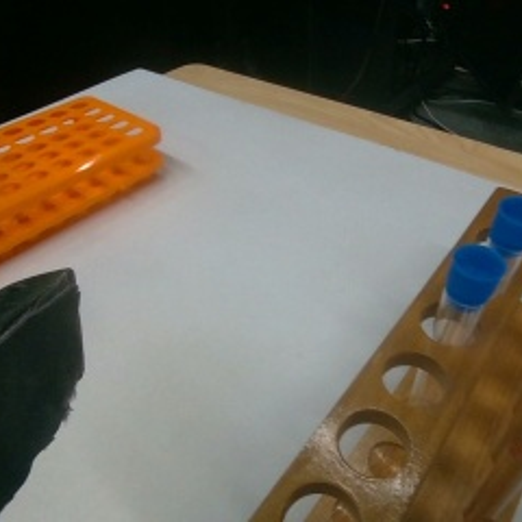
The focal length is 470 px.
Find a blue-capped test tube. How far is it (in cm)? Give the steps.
Position in the image: (479, 266)
Edge pixels: (446, 285), (483, 303)
Size in pixels = sqrt((483 - 446)^2 + (303 - 285)^2) = 41 px
Real size: about 1.3 cm
Distance from the camera = focal length * real size / size in pixels = 470 * 1.3 / 41 = 14.9 cm
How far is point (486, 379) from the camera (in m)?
0.242
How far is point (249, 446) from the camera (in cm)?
23.9
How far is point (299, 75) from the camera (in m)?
1.607
